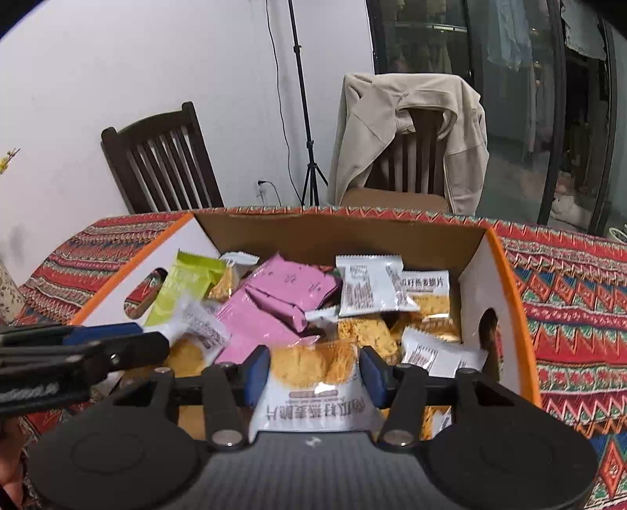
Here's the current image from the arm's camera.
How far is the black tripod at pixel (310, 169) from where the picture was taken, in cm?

Roughly 159.9 cm.

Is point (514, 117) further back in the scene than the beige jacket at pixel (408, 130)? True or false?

True.

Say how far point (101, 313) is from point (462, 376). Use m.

Roughly 0.274 m.

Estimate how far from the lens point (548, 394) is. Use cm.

Roughly 16.0 cm.

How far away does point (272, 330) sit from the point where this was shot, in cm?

Roughly 22.8 cm.

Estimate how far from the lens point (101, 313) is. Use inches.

Roughly 8.3 in.

